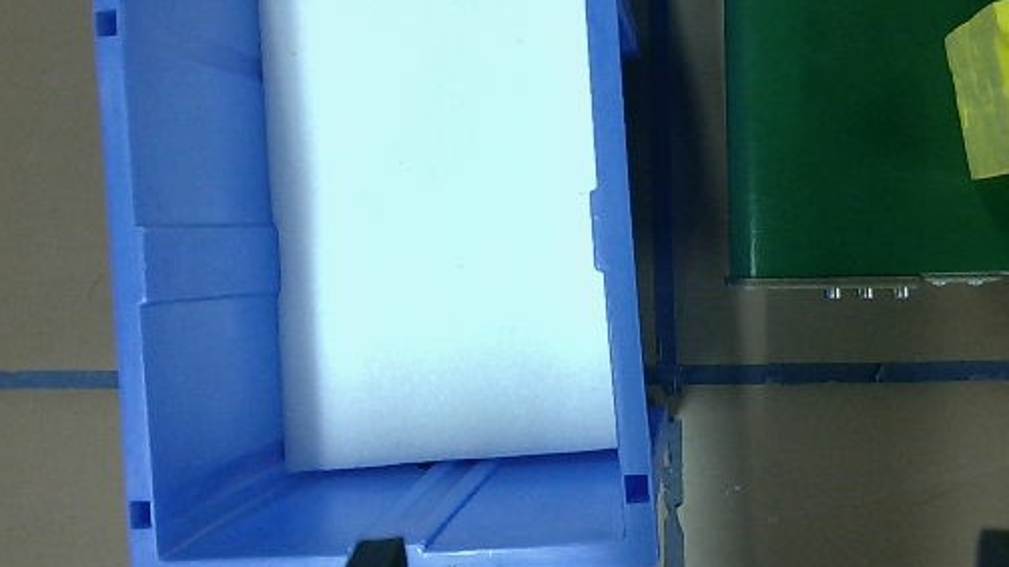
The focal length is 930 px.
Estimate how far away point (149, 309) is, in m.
0.36
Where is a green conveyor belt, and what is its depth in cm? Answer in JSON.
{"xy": [851, 183], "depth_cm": 39.5}
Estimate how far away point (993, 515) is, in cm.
45.6
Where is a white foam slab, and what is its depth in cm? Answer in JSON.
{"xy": [444, 321], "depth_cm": 45.0}
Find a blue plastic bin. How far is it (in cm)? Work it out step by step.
Pixel: (217, 513)
Edge pixels: (111, 218), (626, 184)
Span in pixels = sqrt((626 - 111)^2 + (218 - 184)^2) = 516 px
True span: about 20.0 cm
Distance from the camera = focal length * true span / span in pixels = 930 * 20.0 / 516 = 36.0 cm
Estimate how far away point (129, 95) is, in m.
0.36
